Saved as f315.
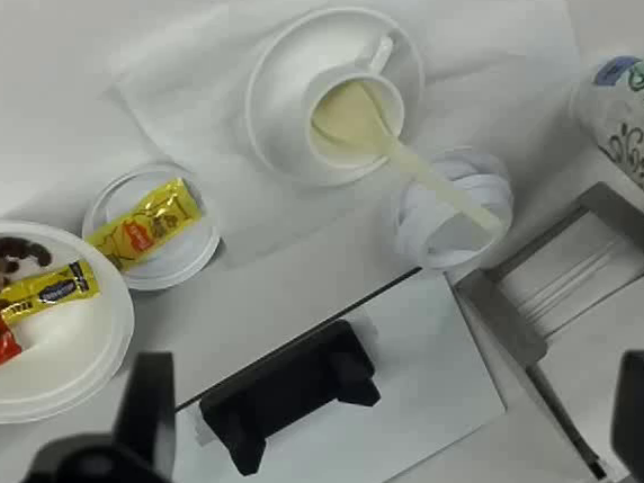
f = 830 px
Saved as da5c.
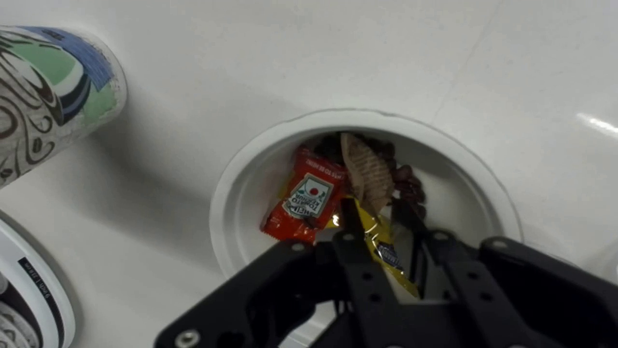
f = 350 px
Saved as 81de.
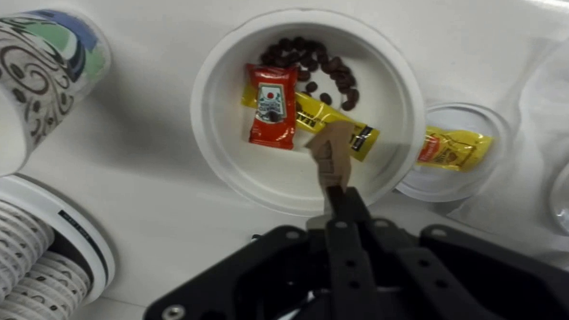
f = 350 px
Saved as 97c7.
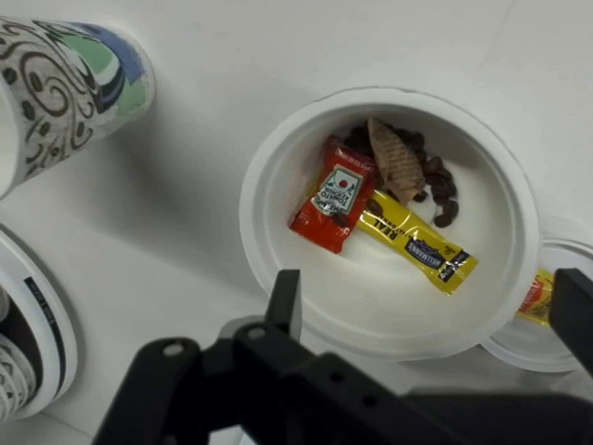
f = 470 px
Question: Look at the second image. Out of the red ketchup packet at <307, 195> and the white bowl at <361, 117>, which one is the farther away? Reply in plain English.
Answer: Between the red ketchup packet at <307, 195> and the white bowl at <361, 117>, the one lying at greater depth is the red ketchup packet.

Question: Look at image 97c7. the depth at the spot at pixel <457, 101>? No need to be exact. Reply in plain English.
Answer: The spot at pixel <457, 101> lies at roughly 0.24 metres from the camera.

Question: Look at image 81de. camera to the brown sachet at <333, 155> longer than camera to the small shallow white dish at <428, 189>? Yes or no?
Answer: No.

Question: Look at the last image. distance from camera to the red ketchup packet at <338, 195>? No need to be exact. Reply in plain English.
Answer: The range from the camera to the red ketchup packet at <338, 195> is 0.26 metres.

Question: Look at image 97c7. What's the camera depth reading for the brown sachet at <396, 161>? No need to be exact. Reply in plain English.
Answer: The camera is separated from the brown sachet at <396, 161> by 0.24 metres.

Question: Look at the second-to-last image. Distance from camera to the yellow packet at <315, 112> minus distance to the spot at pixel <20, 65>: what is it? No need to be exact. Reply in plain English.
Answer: With the spot at pixel <20, 65> set to zero depth, the yellow packet at <315, 112> sits at 0.06 metres.

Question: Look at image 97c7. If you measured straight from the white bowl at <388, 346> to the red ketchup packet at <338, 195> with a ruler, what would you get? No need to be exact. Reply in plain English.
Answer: The red ketchup packet at <338, 195> lies at a distance from the white bowl at <388, 346> of about 0.09 metres.

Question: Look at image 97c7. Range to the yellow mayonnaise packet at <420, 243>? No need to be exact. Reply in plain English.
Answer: Along the camera's viewing axis, the yellow mayonnaise packet at <420, 243> is 0.25 metres out.

